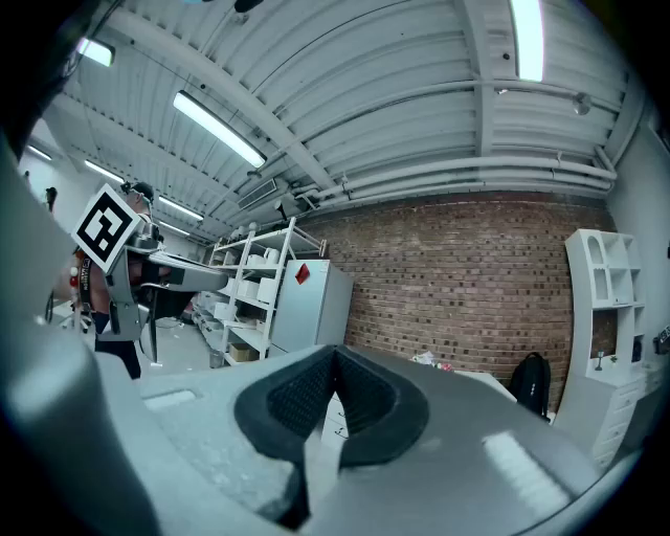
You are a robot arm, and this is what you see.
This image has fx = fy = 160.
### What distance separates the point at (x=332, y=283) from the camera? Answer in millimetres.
1340 millimetres

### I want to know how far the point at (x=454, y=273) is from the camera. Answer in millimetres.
1245 millimetres

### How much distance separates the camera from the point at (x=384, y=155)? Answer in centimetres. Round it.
158 centimetres

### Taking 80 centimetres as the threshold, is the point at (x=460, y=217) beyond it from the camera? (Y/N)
Y

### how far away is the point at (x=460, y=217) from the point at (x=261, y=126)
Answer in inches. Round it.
88 inches

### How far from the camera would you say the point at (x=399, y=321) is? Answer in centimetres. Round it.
139 centimetres

